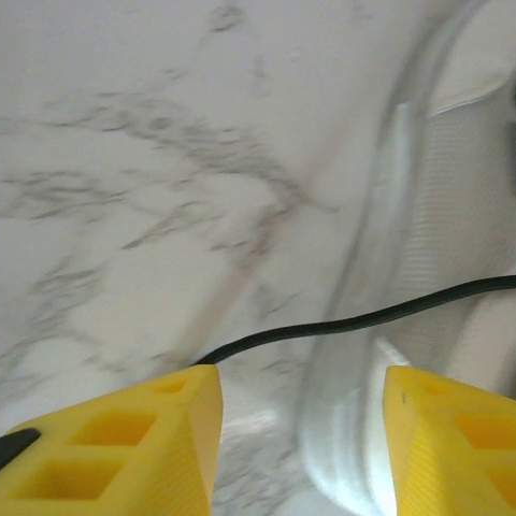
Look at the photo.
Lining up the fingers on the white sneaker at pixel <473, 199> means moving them 2.3 inches to the right and 0.8 inches up.
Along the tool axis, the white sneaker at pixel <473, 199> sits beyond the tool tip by 2.6 inches.
